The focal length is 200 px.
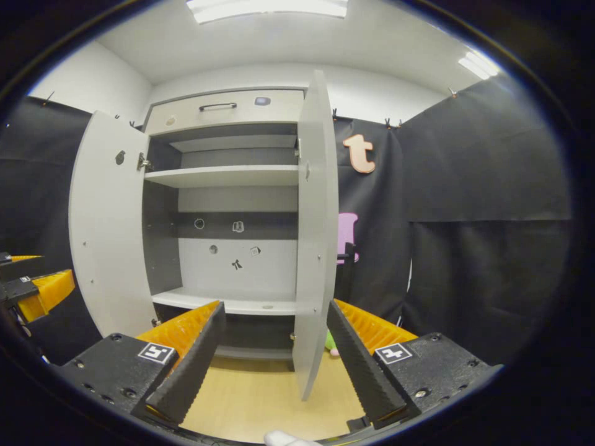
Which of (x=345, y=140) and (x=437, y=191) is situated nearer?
(x=437, y=191)

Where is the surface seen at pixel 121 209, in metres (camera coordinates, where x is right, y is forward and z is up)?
(-0.459, 0.371, 0.045)

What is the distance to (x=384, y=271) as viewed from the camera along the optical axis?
3.721 feet

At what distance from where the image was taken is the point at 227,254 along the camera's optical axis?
32.36 inches

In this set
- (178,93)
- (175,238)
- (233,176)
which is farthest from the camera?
(178,93)

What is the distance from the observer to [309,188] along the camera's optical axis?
1.180 ft

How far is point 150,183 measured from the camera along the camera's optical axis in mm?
520

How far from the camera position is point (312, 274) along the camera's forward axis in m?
0.32

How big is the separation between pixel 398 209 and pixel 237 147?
3.319 ft

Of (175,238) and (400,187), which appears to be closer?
(175,238)

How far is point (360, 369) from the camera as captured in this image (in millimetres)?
69

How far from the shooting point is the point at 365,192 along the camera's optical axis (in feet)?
3.69

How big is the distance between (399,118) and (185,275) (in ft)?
6.24

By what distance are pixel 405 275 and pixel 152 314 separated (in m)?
1.37

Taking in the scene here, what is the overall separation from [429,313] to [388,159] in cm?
111.7

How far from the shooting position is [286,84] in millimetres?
1184

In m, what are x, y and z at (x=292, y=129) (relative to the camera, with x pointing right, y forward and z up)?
(-0.007, 0.555, 0.330)

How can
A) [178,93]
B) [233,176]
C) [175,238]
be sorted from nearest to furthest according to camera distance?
[233,176]
[175,238]
[178,93]

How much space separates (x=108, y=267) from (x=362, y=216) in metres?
1.18

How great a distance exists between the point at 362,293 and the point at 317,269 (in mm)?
1006

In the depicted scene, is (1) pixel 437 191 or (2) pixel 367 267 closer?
(1) pixel 437 191

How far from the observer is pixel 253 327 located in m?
0.71

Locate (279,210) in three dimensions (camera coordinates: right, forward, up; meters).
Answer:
(-0.076, 0.835, 0.058)
